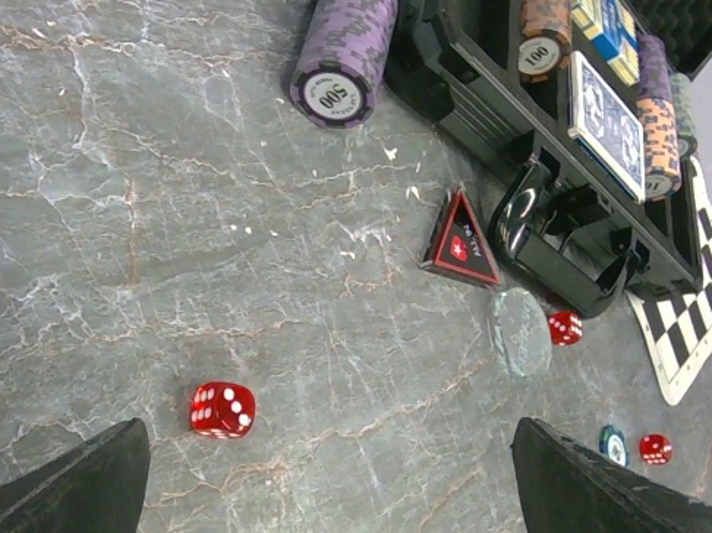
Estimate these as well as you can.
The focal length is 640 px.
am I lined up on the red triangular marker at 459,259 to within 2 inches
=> No.
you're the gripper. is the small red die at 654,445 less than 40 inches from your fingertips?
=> Yes.
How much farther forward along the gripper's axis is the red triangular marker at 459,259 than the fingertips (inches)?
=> Around 7.4 inches.
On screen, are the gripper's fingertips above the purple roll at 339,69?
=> No.
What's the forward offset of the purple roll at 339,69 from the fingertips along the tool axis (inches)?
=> Around 7.6 inches.
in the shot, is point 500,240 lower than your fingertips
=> No.
